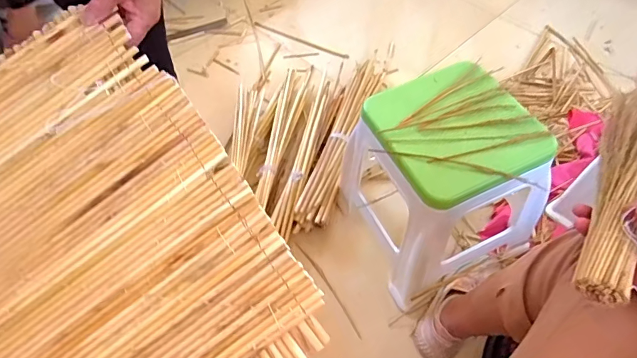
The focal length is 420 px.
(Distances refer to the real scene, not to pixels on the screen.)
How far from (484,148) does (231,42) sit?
3.107 ft

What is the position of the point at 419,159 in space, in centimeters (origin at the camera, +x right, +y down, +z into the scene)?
(15.5, -3.0, 63.9)

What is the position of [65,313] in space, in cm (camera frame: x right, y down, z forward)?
(-26.3, 14.0, 44.9)

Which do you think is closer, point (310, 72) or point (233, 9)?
point (310, 72)

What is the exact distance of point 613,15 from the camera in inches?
53.23

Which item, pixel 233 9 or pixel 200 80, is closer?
pixel 200 80

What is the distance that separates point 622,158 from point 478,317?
1.041 ft

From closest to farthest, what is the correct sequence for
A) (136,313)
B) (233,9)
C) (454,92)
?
(136,313) → (454,92) → (233,9)

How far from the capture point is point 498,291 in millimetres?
563

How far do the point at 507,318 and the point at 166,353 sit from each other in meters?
0.426

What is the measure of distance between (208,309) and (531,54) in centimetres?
116.8

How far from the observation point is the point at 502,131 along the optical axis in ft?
2.159

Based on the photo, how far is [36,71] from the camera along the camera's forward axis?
1.591 ft

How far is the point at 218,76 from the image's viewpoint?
1253 millimetres

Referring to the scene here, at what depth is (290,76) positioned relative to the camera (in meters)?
1.174

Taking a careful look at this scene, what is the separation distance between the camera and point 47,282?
1.487ft

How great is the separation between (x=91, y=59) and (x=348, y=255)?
0.624m

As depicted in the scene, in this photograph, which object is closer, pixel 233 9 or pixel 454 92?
pixel 454 92

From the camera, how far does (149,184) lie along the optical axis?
1.491 ft

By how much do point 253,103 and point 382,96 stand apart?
446mm

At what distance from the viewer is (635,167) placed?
1.349 ft

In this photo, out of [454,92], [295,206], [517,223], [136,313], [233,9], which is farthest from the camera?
[233,9]

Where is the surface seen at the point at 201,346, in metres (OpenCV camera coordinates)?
(-0.116, 0.167, 0.425)
